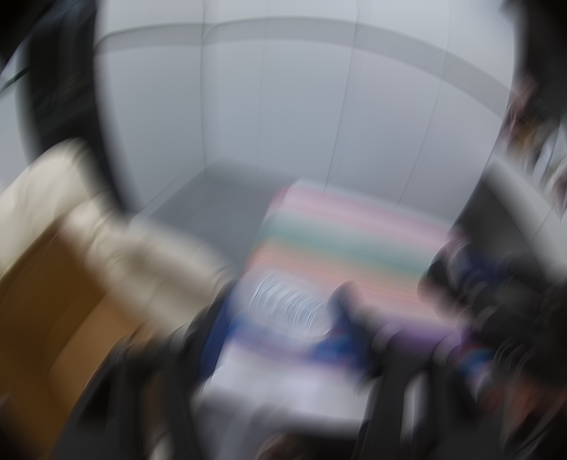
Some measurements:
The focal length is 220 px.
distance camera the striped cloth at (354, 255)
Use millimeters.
~448 mm.
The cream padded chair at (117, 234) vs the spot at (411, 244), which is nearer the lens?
The cream padded chair at (117, 234).
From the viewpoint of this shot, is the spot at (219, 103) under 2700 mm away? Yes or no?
Yes.
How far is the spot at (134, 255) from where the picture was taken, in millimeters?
~346 mm.
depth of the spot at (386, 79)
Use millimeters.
~765 mm.
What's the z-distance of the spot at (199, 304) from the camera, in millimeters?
~360 mm.
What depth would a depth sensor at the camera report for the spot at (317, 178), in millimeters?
~1328 mm.
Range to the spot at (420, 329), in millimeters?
~329 mm.
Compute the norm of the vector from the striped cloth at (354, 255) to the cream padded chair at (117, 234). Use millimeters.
~501 mm.
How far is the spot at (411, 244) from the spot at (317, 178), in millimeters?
~936 mm.
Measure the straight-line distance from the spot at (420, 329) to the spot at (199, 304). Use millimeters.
~419 mm.
